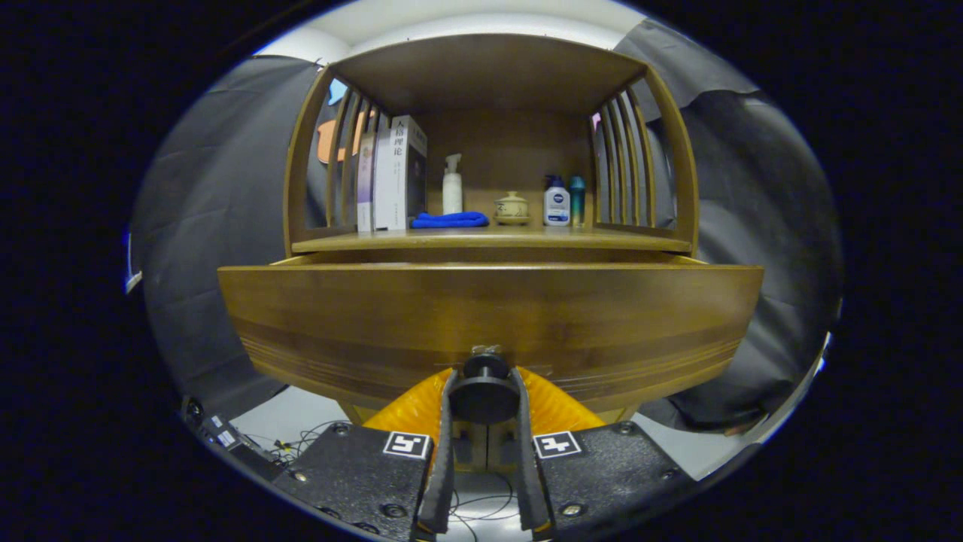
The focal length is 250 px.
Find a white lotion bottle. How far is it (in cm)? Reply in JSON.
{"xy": [557, 202], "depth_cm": 52.7}
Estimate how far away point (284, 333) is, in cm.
14.3
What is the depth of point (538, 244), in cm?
24.3
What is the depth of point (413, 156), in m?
0.425
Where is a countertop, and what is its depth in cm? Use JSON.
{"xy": [639, 239], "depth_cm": 25.8}
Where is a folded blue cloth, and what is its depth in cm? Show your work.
Pixel: (450, 220)
Opposite edges: (412, 221), (487, 219)
Span in the image = sqrt((487 - 412)^2 + (221 - 219)^2) = 75 px
True span: about 14.1 cm
Depth = focal length * true span / span in the image = 250 * 14.1 / 75 = 47.0 cm
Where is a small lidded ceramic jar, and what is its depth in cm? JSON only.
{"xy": [511, 208], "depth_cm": 49.6}
